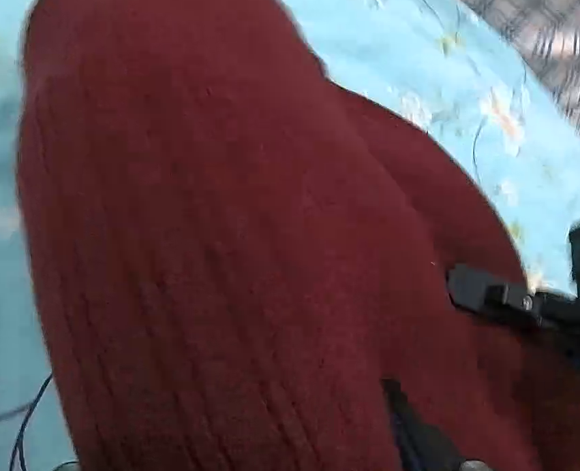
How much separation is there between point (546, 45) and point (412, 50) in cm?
44.5

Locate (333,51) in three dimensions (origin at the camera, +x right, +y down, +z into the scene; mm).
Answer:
(32, -132, 280)

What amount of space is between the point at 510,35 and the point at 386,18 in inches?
14.66

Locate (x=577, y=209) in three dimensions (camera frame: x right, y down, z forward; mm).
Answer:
(457, -53, 555)

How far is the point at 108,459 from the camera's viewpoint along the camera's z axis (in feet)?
0.202

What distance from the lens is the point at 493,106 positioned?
45.0 cm

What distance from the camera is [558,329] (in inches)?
6.70

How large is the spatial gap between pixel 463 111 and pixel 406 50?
0.093m

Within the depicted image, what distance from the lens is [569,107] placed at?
0.746 m

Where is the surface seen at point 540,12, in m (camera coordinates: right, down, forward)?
(0.415, -0.383, 0.536)

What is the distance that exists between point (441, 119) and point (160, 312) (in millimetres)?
362

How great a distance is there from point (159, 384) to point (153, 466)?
0.048 ft

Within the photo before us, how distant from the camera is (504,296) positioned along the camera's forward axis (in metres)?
0.181

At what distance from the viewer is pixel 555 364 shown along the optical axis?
0.609 feet

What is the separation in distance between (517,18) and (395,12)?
1.116ft

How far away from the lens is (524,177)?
1.423ft

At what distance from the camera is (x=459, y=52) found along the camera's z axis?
0.434m

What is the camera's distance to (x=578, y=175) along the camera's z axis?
619 millimetres
